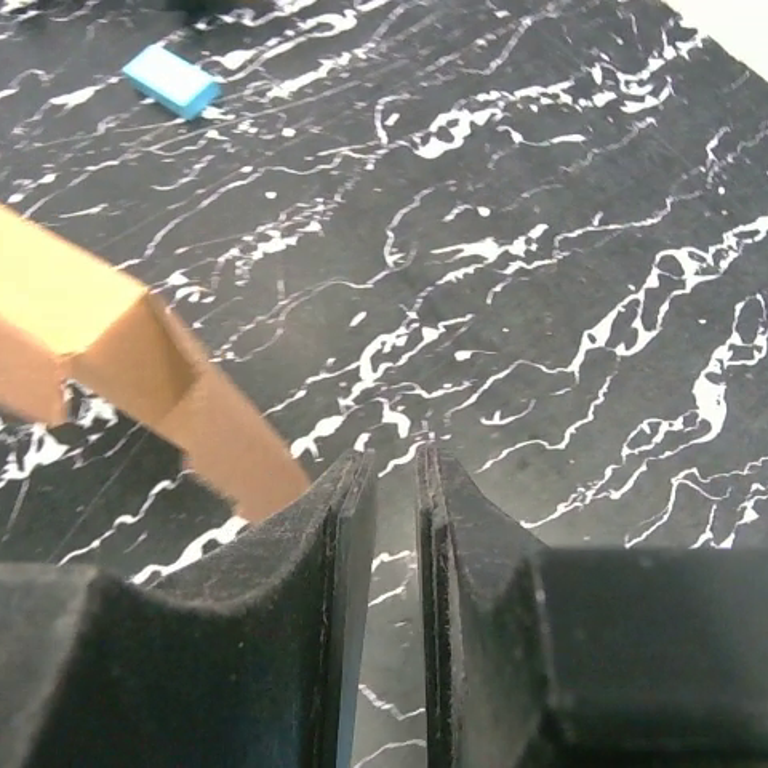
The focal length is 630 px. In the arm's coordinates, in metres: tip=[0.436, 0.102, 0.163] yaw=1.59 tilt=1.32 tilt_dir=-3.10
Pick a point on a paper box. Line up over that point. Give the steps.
Paper box: pixel (21, 312)
Spot straight below the gripper: (429, 566)
Offset right in the image ≈ -0.110 m
Offset up in the image ≈ 0.051 m
Image right, in the arm's axes = (cos(yaw), sin(yaw)) = (cos(1.59), sin(1.59)) = (-0.019, 1.000)
Image up, in the arm's axes = (-sin(yaw), cos(yaw)) = (-1.000, -0.019)
Move = offset right * image right + offset up * image up = -0.110 * (-0.019, 1.000) + 0.051 * (-1.000, -0.019) = (-0.049, -0.111) m
New position = tip + move = (0.436, 0.102) + (-0.049, -0.111) = (0.387, -0.009) m
Length of the move = sqrt((-0.049)^2 + (-0.111)^2) = 0.121 m
Lined up already (within 0.02 m)? 0.121 >= 0.02, so no
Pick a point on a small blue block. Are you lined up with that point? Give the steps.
Small blue block: pixel (181, 87)
Spot straight below the gripper: (429, 566)
Offset right in the image ≈ -0.151 m
Offset up in the image ≈ 0.292 m
Image right, in the arm's axes = (cos(yaw), sin(yaw)) = (cos(1.59), sin(1.59)) = (-0.019, 1.000)
Image up, in the arm's axes = (-sin(yaw), cos(yaw)) = (-1.000, -0.019)
Move = offset right * image right + offset up * image up = -0.151 * (-0.019, 1.000) + 0.292 * (-1.000, -0.019) = (-0.289, -0.157) m
New position = tip + move = (0.436, 0.102) + (-0.289, -0.157) = (0.147, -0.055) m
Length of the move = sqrt((-0.289)^2 + (-0.157)^2) = 0.329 m
Lined up (within 0.02 m)? 0.329 >= 0.02, so no
